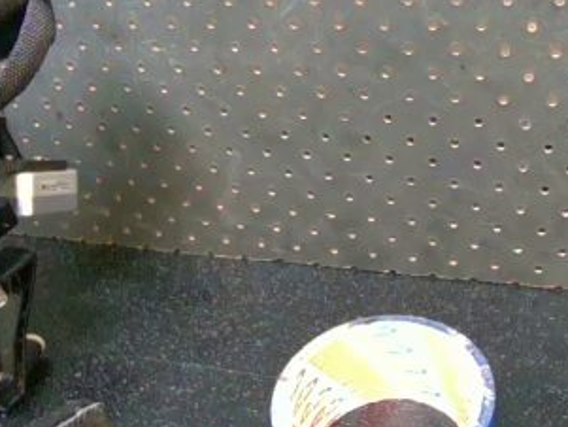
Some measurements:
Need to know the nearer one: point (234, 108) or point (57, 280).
point (234, 108)

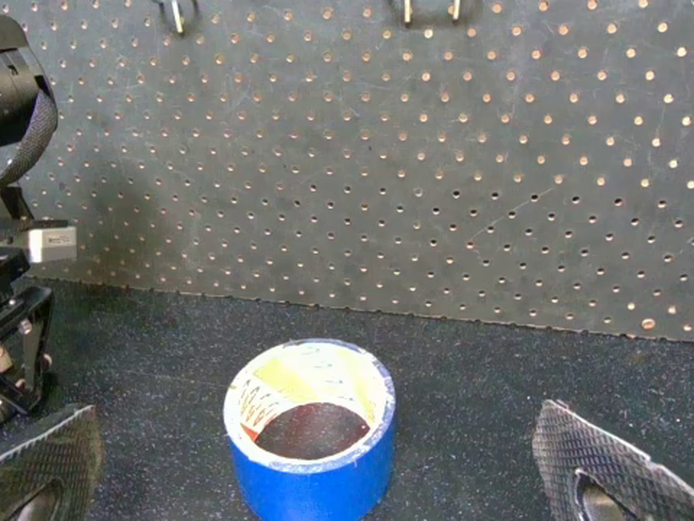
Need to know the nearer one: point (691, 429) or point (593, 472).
point (593, 472)

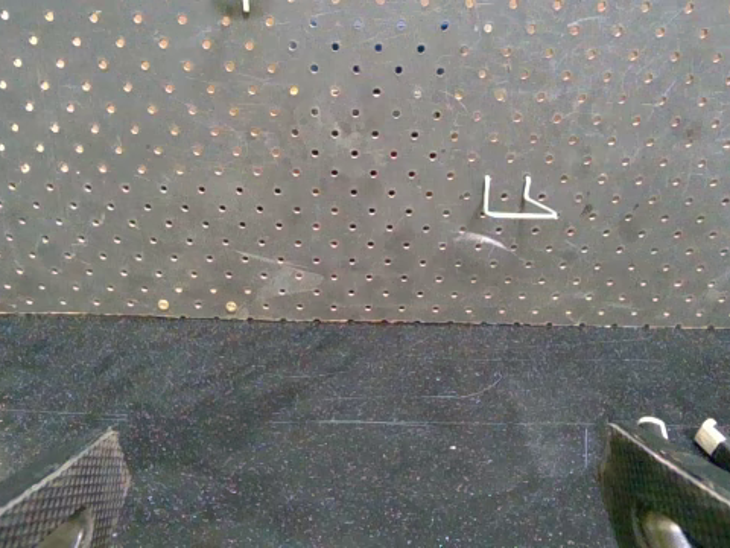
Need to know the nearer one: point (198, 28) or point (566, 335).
point (198, 28)

